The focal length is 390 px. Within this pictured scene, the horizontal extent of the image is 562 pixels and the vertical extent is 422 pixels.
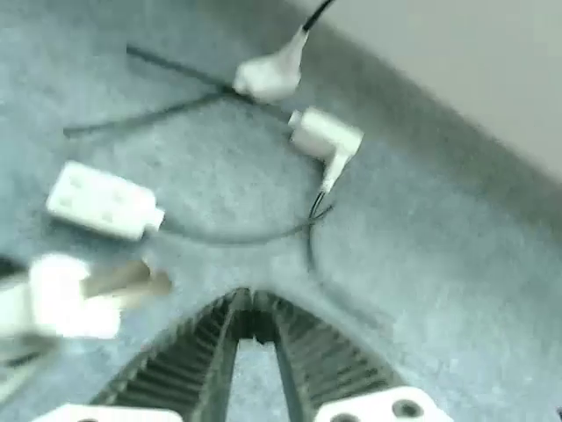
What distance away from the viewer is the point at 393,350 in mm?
255

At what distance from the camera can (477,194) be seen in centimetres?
34.4

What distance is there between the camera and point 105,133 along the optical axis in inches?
9.54

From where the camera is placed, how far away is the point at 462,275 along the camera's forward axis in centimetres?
30.1

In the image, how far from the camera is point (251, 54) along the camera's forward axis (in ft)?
1.026

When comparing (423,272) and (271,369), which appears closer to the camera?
(271,369)

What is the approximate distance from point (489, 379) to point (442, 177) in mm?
158

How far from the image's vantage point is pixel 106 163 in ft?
0.772

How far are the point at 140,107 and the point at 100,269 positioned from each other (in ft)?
0.358

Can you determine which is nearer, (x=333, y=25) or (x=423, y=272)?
(x=423, y=272)

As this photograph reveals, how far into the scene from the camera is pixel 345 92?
1.099ft

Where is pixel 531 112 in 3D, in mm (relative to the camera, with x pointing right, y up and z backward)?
(238, 98, -393)

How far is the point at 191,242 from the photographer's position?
0.235m

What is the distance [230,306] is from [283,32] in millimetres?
290

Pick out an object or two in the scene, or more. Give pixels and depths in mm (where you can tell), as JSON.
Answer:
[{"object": "socket", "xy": [103, 201], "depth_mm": 212}, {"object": "white angled plug", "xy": [324, 137], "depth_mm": 291}, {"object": "held plug", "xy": [65, 297]}]

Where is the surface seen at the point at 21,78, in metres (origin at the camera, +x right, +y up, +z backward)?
(-0.161, 0.080, -0.237)

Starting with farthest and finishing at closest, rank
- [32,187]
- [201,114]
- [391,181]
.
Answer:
[391,181] > [201,114] > [32,187]

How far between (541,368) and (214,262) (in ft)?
0.833
